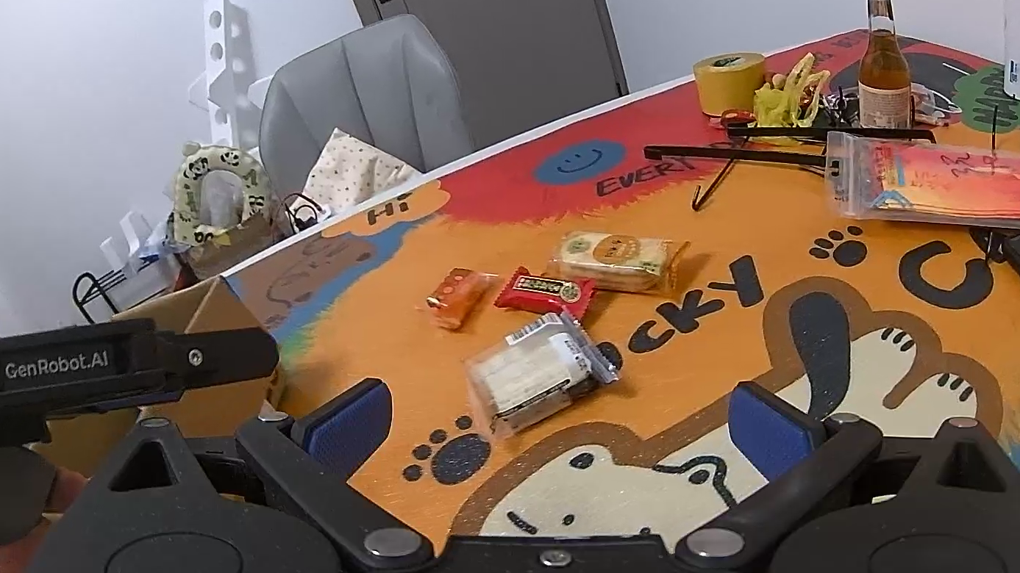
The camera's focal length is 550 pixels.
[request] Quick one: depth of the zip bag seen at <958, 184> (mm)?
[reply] Its depth is about 319mm.
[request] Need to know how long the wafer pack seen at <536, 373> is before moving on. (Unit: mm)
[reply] My estimate is 77mm.
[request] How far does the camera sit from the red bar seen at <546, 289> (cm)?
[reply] 36.9cm.
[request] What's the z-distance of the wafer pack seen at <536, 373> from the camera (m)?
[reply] 0.295m.
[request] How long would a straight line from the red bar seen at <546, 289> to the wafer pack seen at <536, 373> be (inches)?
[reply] About 3.3in apart.
